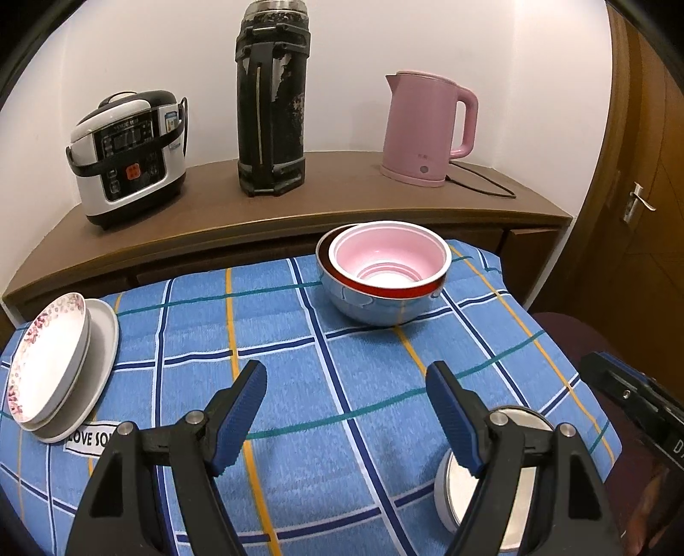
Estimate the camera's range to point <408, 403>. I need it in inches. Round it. About 8 in.
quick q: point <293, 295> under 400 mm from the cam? Yes.
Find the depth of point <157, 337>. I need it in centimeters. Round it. About 22 cm.
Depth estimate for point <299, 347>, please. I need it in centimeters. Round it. About 23 cm.
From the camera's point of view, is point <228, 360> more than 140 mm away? Yes.
